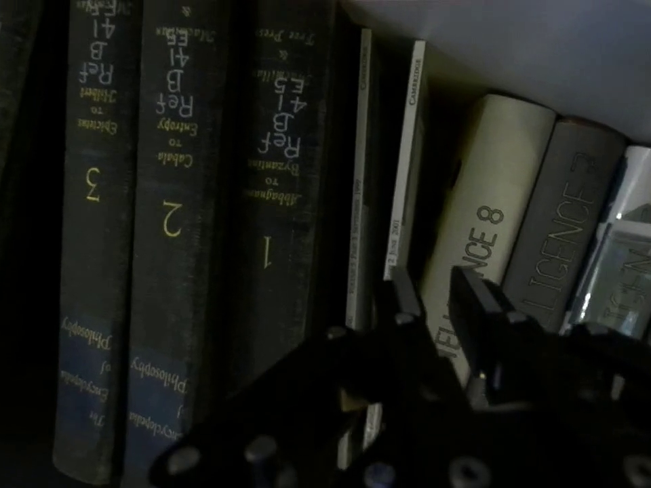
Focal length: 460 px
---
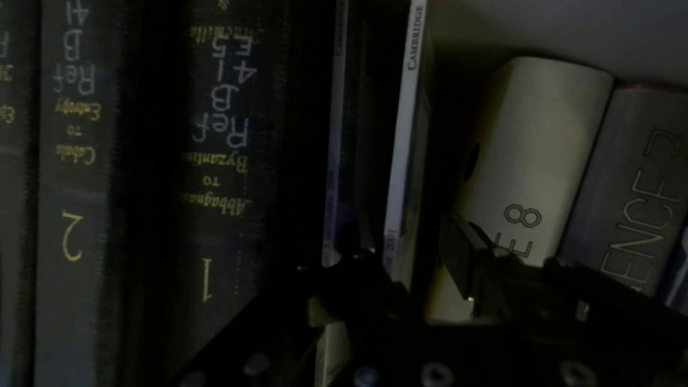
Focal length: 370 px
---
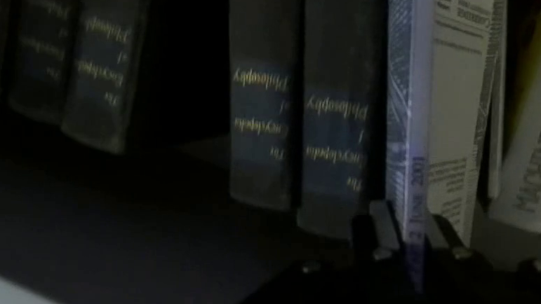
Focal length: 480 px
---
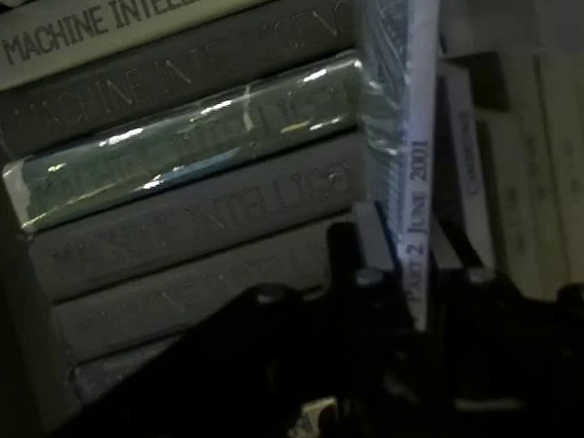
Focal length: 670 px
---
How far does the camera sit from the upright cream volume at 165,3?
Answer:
35.6cm
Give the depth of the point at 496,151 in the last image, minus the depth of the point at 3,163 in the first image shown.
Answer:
-6.0cm
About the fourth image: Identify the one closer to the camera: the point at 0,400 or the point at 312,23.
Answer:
The point at 312,23
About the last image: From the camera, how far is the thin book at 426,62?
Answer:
12.9cm
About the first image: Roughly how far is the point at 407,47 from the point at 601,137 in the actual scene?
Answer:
11.6cm
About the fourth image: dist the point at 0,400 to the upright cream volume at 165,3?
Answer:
34.5cm
